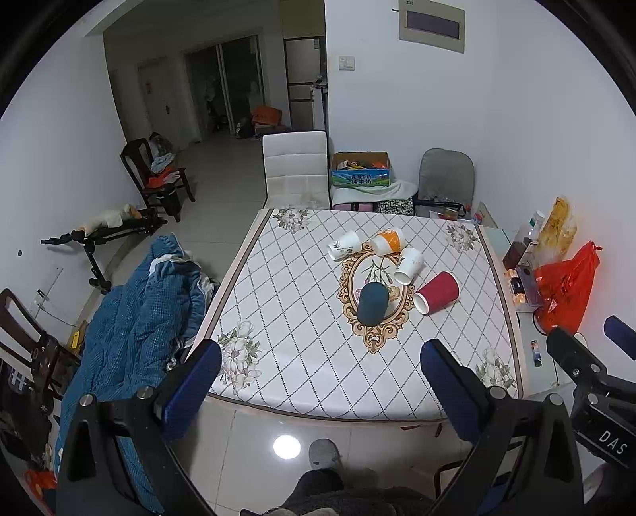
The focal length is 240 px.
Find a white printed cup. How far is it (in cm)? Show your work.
Position in the image: (344, 245)
Opposite edges: (328, 255), (359, 238)
Size in pixels = √((359 − 328)² + (255 − 238)²) = 35 px
Physical size ≈ 10.2 cm
Depth = focal length × physical size / size in pixels = 240 × 10.2 / 35 = 69.9 cm
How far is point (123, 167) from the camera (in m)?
1.64
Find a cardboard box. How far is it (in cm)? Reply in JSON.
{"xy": [361, 169], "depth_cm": 128.0}
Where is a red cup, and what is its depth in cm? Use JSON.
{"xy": [437, 293], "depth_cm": 55.6}
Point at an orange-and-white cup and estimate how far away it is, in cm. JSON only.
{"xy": [388, 241], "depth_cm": 69.1}
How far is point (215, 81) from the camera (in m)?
3.41
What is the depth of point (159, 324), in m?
0.87
